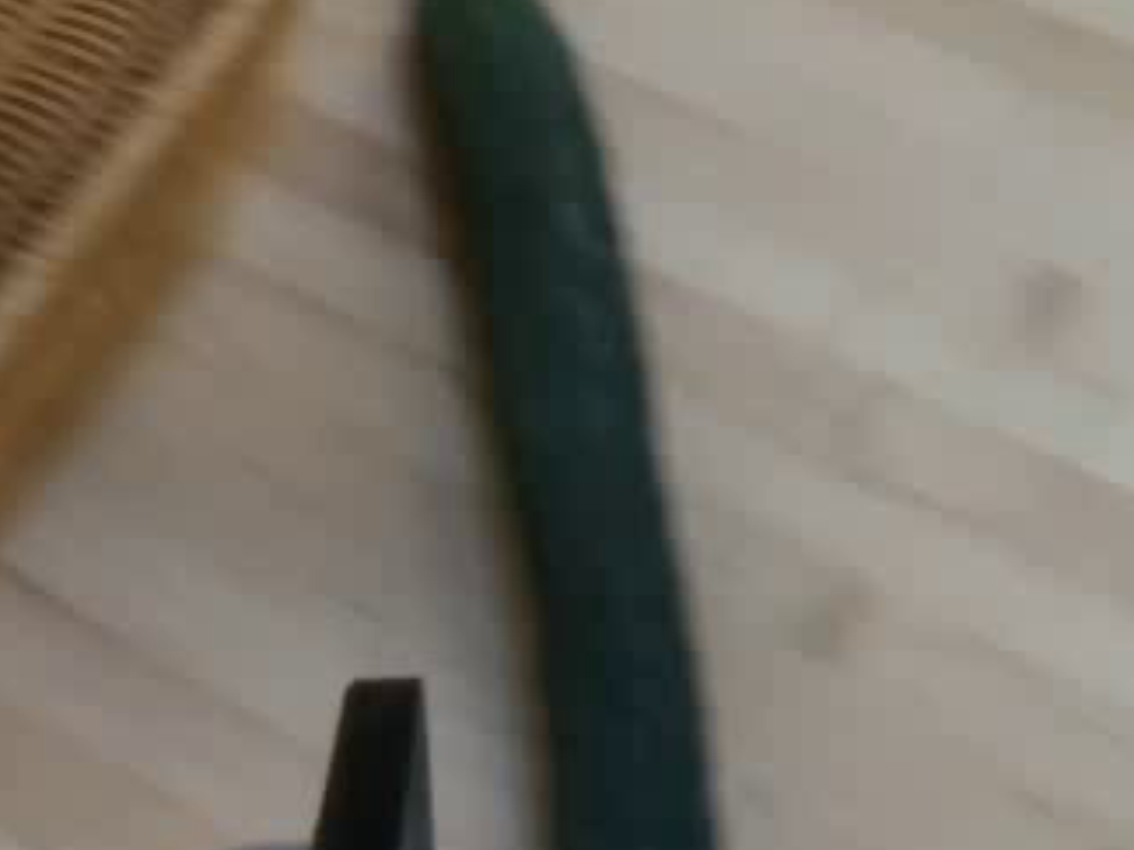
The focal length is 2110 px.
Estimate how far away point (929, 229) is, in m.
0.50
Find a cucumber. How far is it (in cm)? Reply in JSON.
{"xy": [512, 127], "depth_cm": 48.6}
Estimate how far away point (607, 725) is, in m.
0.41
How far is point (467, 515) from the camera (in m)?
0.47
